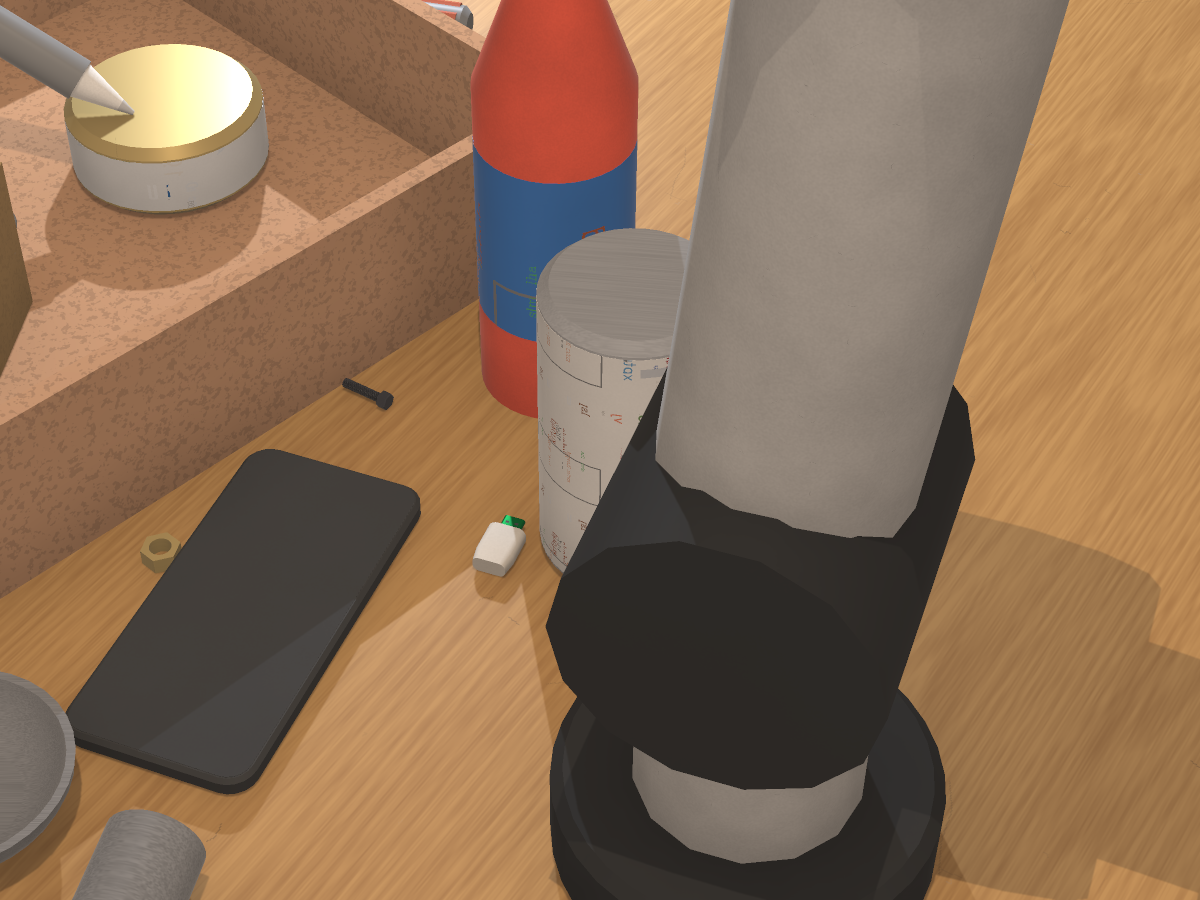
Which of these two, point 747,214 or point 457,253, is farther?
point 457,253

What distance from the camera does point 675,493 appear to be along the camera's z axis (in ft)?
1.902

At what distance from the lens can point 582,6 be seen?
2.473 feet

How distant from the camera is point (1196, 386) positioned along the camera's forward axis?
0.882m

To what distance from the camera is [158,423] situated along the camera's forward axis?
81.0 cm

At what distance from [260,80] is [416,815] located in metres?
0.424

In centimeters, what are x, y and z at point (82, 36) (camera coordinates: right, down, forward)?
(-24.4, -19.5, 104.7)

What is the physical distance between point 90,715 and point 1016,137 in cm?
39.7

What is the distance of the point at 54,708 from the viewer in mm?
731

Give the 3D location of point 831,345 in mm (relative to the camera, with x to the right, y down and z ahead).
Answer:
(55, -25, 523)

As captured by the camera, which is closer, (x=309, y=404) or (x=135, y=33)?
(x=309, y=404)

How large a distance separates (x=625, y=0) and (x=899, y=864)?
0.537 metres

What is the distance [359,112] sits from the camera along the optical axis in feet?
3.296

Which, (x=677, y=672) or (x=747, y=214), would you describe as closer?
(x=747, y=214)

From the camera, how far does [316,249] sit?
82.5cm

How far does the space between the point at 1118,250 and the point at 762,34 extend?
1.634ft

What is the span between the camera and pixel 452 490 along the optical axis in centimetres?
83.6
